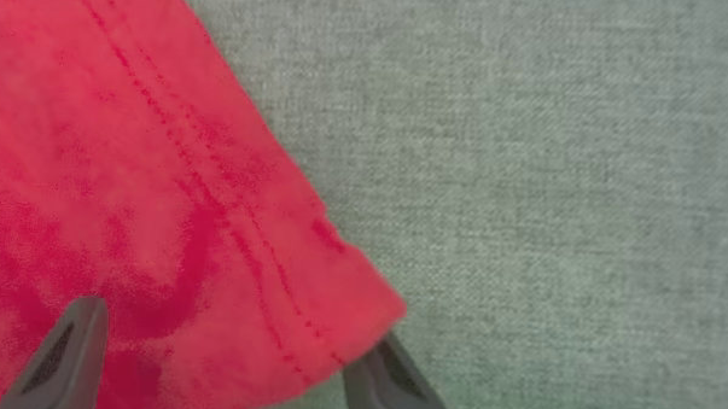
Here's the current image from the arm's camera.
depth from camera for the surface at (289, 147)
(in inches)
4.8
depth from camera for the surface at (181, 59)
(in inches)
4.4
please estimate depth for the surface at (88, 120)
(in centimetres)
10.8
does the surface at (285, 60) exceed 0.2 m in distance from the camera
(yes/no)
no
